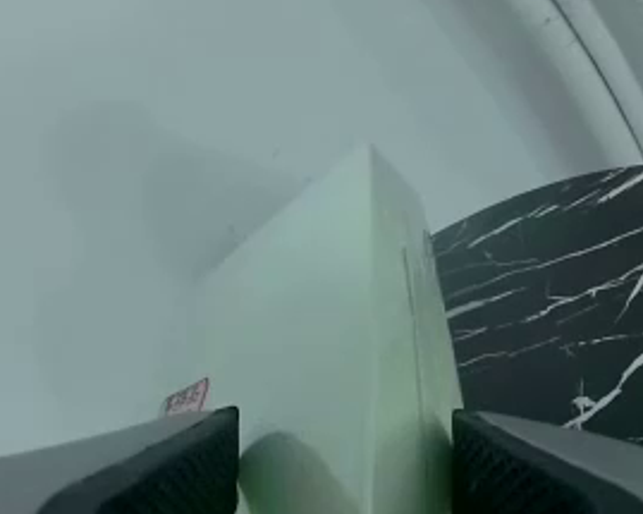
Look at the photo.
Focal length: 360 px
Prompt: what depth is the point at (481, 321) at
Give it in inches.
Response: 12.0 in.

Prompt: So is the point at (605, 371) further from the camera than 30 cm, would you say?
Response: No.

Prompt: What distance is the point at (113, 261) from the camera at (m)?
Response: 0.586 m.

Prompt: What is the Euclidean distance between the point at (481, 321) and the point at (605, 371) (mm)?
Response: 134 mm.

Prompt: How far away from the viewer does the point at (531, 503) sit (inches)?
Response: 2.1 in.

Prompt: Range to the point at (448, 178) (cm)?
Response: 73.2 cm.

